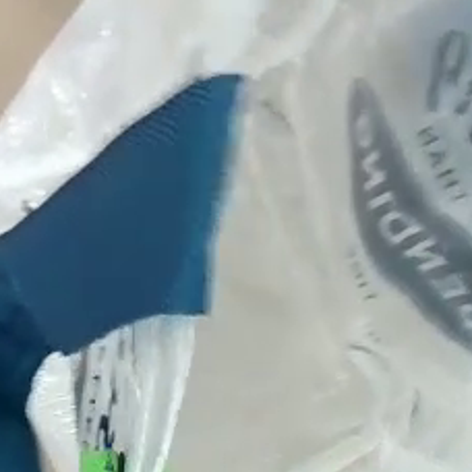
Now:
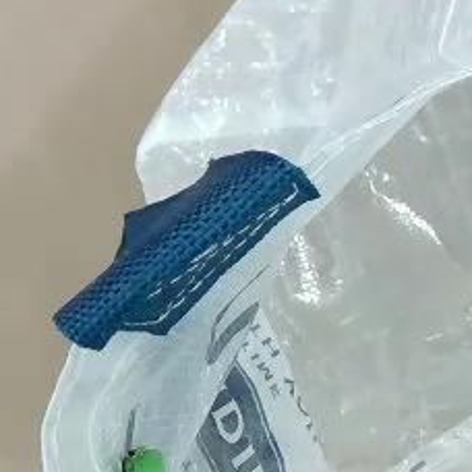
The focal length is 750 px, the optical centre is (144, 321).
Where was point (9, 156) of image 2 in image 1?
out of view
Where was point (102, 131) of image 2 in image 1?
out of view
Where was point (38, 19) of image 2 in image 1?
out of view
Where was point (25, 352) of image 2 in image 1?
out of view
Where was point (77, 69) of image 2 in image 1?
out of view
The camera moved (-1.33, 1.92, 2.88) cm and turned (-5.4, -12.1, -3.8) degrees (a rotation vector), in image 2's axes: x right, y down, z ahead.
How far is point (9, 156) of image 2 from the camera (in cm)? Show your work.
Match in image 1: out of view, so can't triangulate
Depth ≈ 34.8 cm
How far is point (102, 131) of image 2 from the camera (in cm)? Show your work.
Match in image 1: out of view, so can't triangulate
Depth ≈ 35.5 cm
